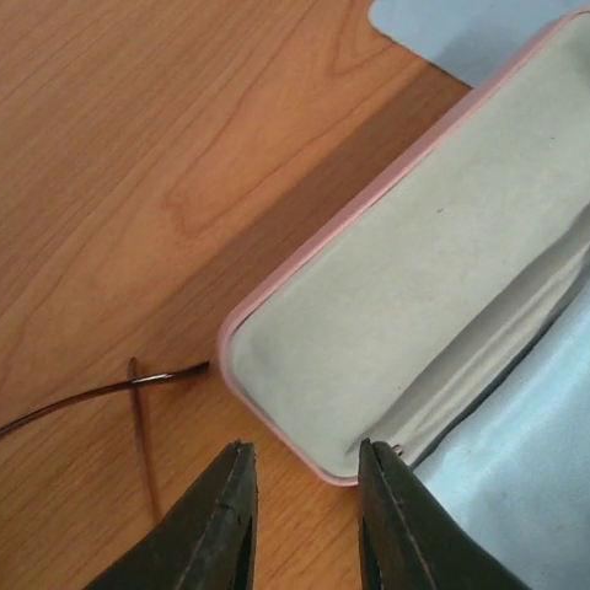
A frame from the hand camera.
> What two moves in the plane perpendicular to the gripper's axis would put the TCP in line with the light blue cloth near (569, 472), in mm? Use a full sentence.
To center the light blue cloth near (569, 472) on the tool axis, the gripper moves 77 mm to the right and 33 mm down.
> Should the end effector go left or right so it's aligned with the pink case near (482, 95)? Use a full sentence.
For alignment with the pink case near (482, 95), the direction of travel is right.
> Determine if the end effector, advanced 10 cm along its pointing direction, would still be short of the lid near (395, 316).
no
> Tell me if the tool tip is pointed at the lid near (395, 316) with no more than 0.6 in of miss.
no
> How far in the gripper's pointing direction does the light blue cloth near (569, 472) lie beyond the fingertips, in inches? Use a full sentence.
The forward offset of the light blue cloth near (569, 472) from the gripper's fingertips along the approach axis is 1.3 in.
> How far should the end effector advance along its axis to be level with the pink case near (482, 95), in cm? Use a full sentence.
Measured along the approach axis, the fingertips are short of the pink case near (482, 95) by 8.4 cm.
